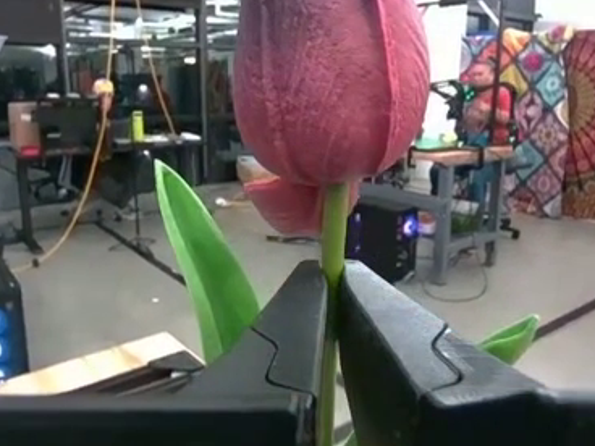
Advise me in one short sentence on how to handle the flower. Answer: Hold it gently by the stem so that the petals and leaves don't get crushed.
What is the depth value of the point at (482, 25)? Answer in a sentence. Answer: Along the camera's viewing axis, the point at (482, 25) is 4.6 meters out.
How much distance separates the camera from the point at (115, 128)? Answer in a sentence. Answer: Seen from the camera, the point at (115, 128) lies at a depth of 4.4 meters.
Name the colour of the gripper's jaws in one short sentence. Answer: The gripper's jaws are black.
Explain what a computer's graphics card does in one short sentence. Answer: A graphics card processes and renders the images shown on a computer's display.
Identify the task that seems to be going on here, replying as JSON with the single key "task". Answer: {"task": "holding a flower by its stem with a gripper"}
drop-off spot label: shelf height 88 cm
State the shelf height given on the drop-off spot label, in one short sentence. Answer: The shelf height on the label is 88 cm.
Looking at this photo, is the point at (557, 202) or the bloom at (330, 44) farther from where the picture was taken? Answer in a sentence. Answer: Seen from the camera, of the point at (557, 202) and the bloom at (330, 44) the further one is the point at (557, 202).
